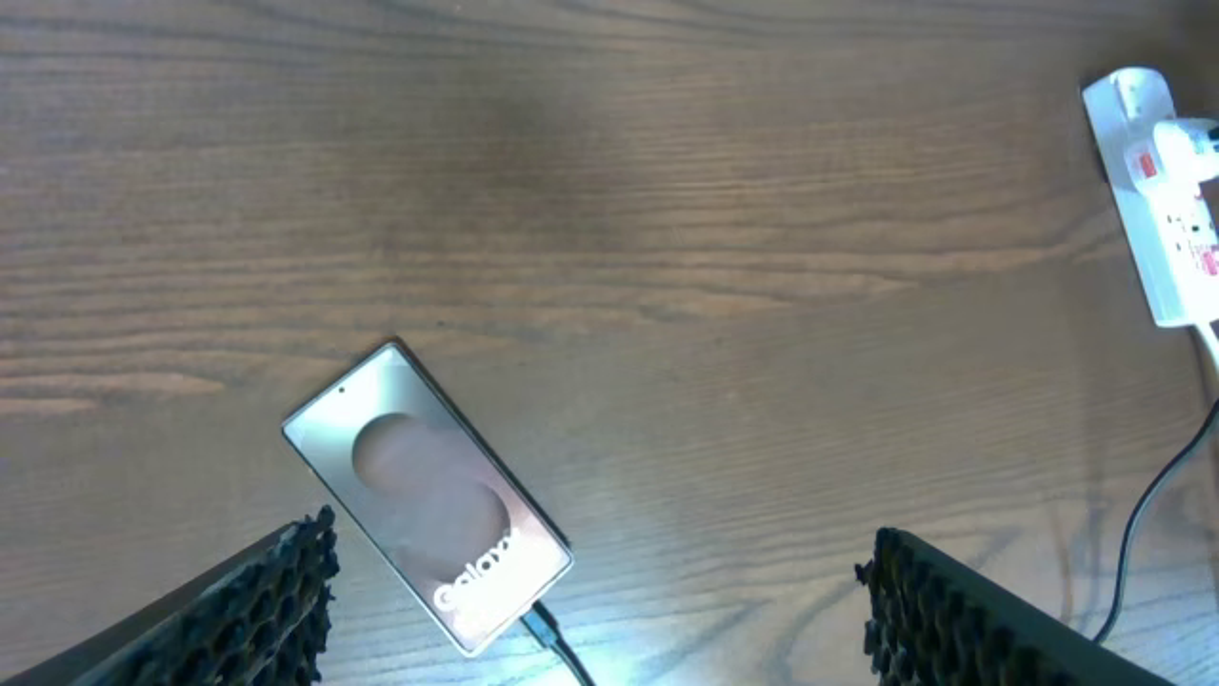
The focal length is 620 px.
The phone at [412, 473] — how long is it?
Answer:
My estimate is 16.4cm.
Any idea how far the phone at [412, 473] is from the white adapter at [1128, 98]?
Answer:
Around 59.1cm, point to point.
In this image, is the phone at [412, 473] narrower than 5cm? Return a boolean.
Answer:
false
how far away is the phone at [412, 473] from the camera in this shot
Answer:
Depth: 34.3cm.
